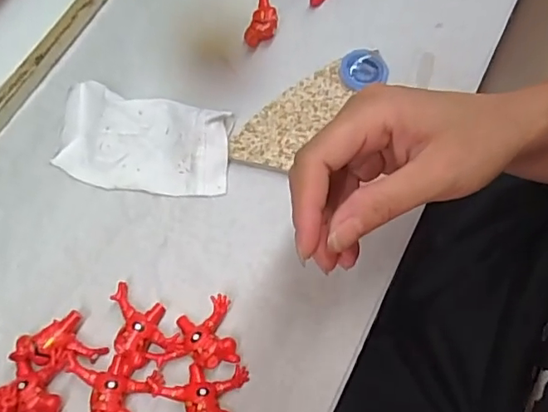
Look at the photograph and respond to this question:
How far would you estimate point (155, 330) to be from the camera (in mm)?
282

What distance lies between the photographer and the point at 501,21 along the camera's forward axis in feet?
1.150

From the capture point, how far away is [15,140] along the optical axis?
0.333 meters

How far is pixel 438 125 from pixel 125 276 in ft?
0.612

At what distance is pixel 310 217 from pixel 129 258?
133 mm

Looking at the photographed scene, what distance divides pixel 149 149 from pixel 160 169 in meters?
0.015

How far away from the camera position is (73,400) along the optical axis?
27.7 centimetres

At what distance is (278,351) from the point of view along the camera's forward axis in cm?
28.5

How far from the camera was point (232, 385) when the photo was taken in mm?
275

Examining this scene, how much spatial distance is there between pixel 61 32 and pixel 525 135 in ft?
0.926

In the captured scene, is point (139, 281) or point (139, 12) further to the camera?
point (139, 12)

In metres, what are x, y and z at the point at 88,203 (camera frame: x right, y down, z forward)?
(-0.110, -0.001, 0.317)

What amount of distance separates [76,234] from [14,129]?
0.085m

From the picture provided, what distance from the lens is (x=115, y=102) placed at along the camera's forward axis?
325mm

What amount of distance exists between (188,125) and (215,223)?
60mm

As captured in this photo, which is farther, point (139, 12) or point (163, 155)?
point (139, 12)

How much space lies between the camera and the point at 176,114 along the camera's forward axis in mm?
322

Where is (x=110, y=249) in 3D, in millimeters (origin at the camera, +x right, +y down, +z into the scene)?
(-94, 25, 307)

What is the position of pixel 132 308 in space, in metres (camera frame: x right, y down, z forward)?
(-0.076, 0.055, 0.288)

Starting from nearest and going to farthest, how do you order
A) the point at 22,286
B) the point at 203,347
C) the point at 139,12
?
the point at 203,347, the point at 22,286, the point at 139,12

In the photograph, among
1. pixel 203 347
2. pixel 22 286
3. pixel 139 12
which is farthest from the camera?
pixel 139 12

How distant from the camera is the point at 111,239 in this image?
1.015 ft
